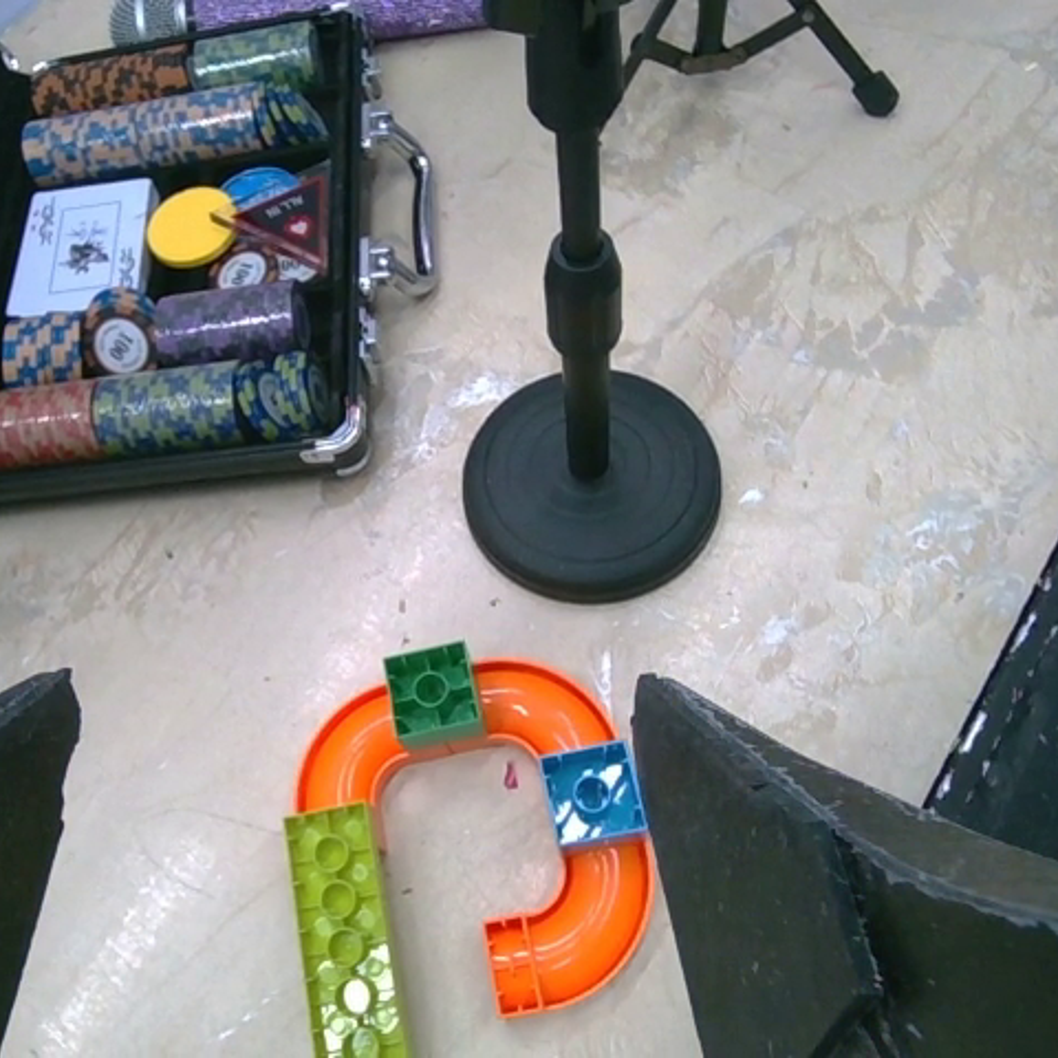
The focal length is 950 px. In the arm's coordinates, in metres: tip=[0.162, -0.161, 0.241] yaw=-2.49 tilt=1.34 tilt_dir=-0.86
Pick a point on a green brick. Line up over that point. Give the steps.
Green brick: pixel (353, 1001)
Going straight down, the gripper lands at: (502, 892)
Gap right in the image ≈ -0.049 m
Gap up in the image ≈ -0.037 m
Image right, in the arm's axes = (cos(yaw), sin(yaw)) = (cos(-2.49), sin(-2.49)) = (-0.795, -0.606)
Image up, in the arm's axes = (-sin(yaw), cos(yaw)) = (0.606, -0.795)
Move = gap right * image right + gap up * image up = -0.049 * (-0.795, -0.606) + (-0.037) * (0.606, -0.795) = (0.017, 0.059) m
Goal = tip + move = (0.162, -0.161) + (0.017, 0.059) = (0.179, -0.102) m
Length of the move = sqrt(0.017^2 + 0.059^2) = 0.061 m
Lined up before the move (within 0.02 m)? 0.061 >= 0.02, so no
